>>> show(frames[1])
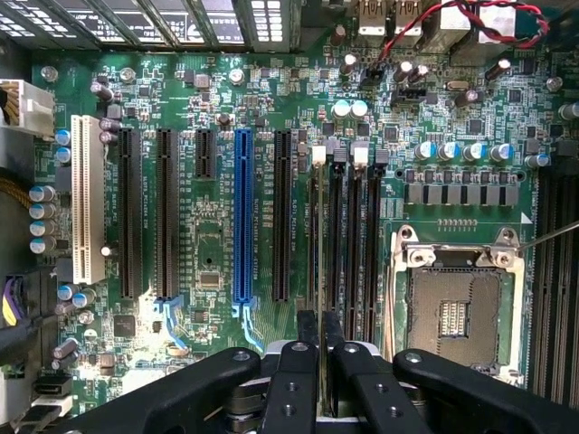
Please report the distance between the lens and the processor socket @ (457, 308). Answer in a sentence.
The processor socket @ (457, 308) is at a depth of 19.5 cm.
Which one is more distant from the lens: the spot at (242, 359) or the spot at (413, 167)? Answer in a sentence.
Comparing how far the spot at (242, 359) and the spot at (413, 167) are from the camera, the farther is the spot at (413, 167).
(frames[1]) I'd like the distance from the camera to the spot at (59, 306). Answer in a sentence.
The spot at (59, 306) sits 18.2 cm from the camera.
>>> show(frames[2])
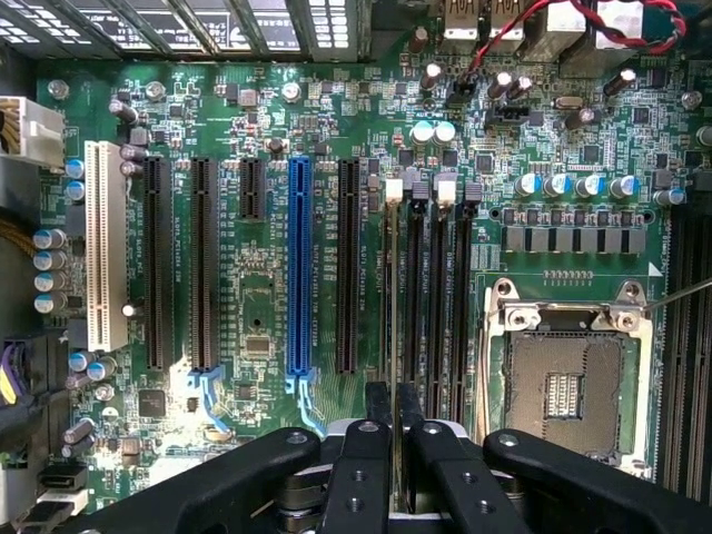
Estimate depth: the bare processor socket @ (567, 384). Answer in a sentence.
Along the camera's viewing axis, the bare processor socket @ (567, 384) is 19.1 cm out.
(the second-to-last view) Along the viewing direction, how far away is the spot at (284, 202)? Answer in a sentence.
The spot at (284, 202) has a depth from the camera of 18.6 cm.
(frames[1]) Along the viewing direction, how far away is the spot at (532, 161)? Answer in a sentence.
The spot at (532, 161) appears at a camera distance of 18.7 cm.
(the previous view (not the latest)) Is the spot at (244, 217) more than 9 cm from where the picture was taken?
yep
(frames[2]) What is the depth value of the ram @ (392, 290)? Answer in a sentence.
The distance from the camera to the ram @ (392, 290) is 18.4 cm.
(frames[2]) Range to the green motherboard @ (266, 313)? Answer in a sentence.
The z-distance from the camera to the green motherboard @ (266, 313) is 19.1 cm.
